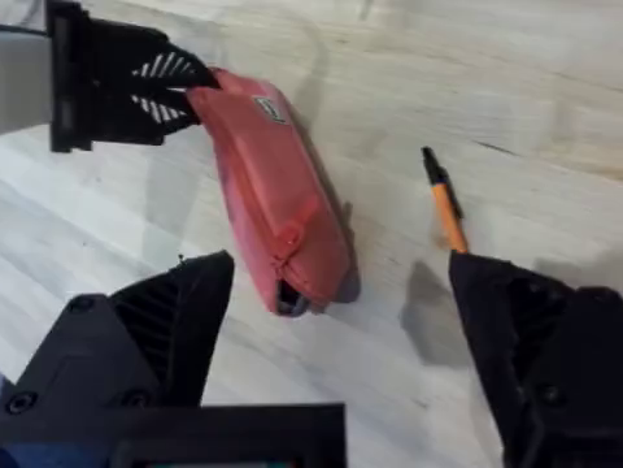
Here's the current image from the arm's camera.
In this image, point (27, 339) is behind point (312, 120) by roughly 18 centimeters.
Between point (55, 302) and point (375, 186), the greater distance from the camera belongs to point (55, 302).
Point (3, 165) is at a depth of 68 centimeters.
